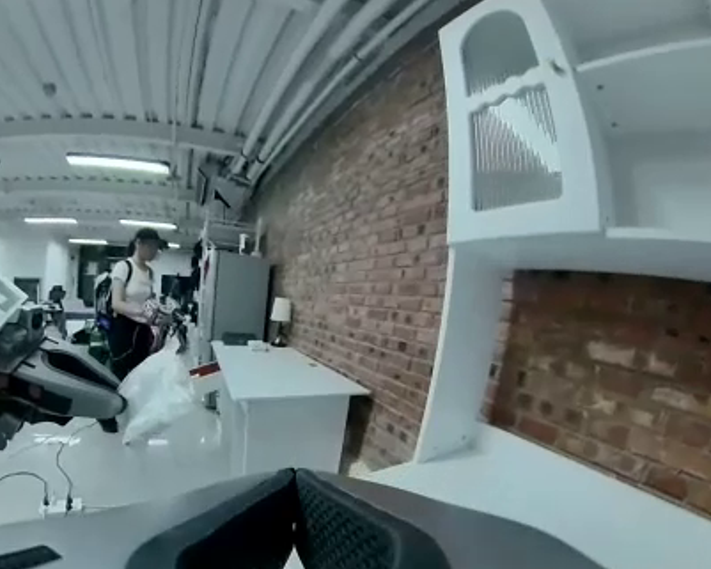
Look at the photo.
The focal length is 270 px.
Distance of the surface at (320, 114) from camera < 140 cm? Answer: Nope
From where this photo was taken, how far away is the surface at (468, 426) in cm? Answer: Approx. 67.7 cm
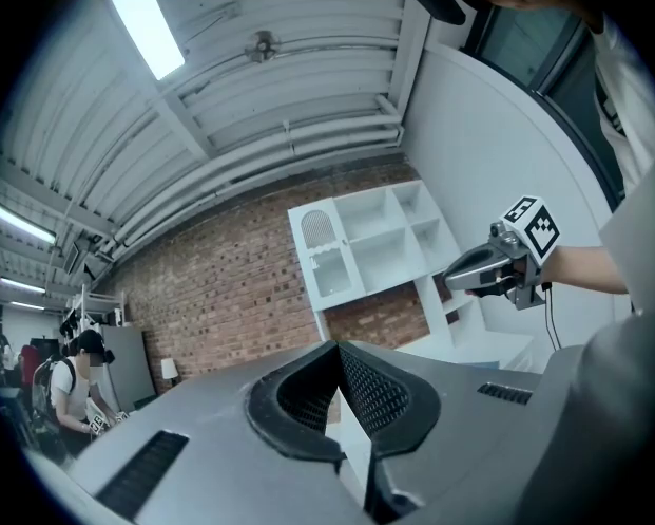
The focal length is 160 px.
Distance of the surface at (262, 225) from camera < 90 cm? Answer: Nope
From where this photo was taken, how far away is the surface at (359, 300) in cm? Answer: Approx. 114.9 cm
